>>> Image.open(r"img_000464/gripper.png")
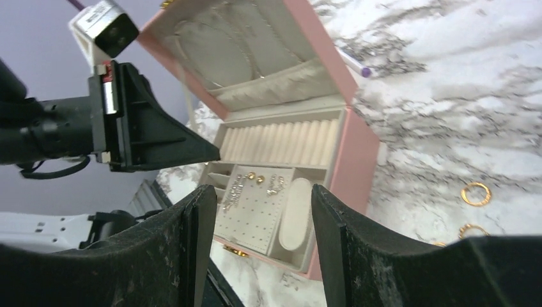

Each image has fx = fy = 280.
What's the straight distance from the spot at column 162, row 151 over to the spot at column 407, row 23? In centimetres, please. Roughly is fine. 36
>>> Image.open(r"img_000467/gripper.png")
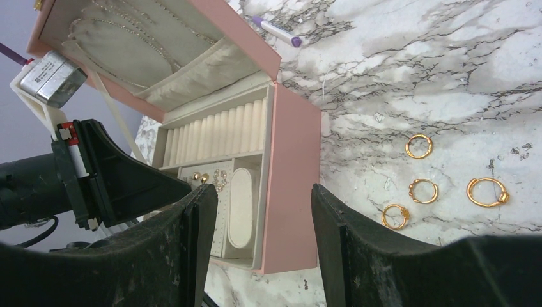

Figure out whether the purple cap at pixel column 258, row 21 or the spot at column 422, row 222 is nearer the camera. spot at column 422, row 222
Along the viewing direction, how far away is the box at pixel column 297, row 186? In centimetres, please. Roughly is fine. 27
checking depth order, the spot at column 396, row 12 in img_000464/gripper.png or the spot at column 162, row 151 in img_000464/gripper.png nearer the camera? spot at column 162, row 151 in img_000464/gripper.png
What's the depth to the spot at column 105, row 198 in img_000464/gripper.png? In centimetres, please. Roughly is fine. 73
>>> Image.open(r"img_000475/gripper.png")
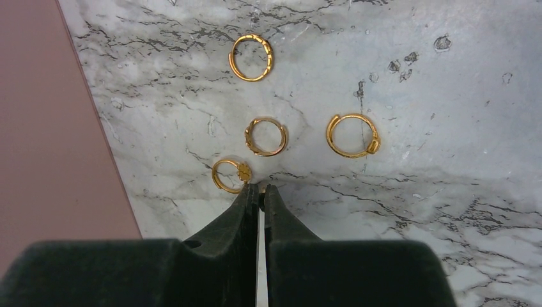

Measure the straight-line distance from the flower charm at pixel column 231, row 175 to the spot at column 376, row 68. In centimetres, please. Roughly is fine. 9
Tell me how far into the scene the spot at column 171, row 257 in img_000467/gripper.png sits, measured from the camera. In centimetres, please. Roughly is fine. 8
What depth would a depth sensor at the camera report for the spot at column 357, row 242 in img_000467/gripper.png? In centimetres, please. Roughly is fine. 7
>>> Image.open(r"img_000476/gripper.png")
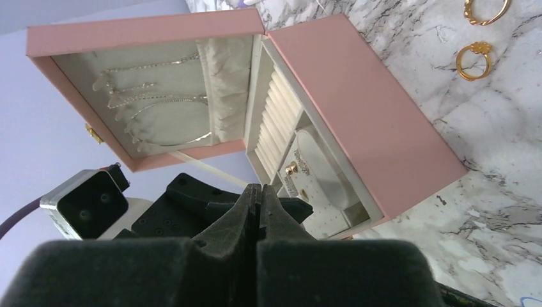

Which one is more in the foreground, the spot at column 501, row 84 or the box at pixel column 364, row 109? spot at column 501, row 84
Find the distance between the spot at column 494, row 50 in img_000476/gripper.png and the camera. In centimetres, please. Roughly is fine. 16
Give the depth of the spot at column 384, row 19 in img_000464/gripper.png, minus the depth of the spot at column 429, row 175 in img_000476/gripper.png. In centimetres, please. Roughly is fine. 22
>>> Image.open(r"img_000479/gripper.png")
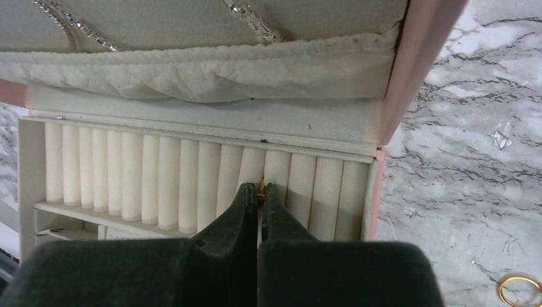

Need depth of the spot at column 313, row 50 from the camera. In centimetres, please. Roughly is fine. 7
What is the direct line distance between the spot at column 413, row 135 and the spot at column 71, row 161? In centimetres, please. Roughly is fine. 23
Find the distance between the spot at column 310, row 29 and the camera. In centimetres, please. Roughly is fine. 7
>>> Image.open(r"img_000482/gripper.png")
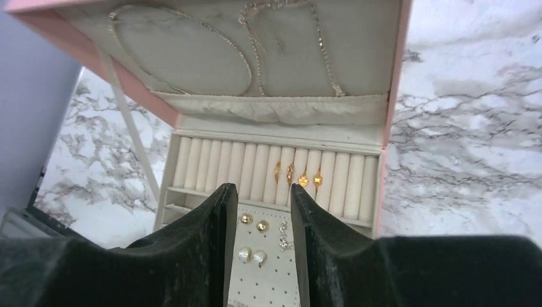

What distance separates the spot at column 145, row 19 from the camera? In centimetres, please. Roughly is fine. 17
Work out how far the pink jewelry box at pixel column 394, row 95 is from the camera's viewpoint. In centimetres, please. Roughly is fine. 18
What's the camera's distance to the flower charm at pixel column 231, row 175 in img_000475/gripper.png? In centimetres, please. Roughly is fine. 16
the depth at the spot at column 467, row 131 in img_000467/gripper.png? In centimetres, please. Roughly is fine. 22
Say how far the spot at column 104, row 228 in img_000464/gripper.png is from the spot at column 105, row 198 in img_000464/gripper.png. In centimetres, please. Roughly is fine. 33
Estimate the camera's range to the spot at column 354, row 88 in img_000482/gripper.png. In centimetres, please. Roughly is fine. 20
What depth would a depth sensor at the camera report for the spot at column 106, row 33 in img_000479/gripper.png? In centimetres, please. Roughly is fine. 9
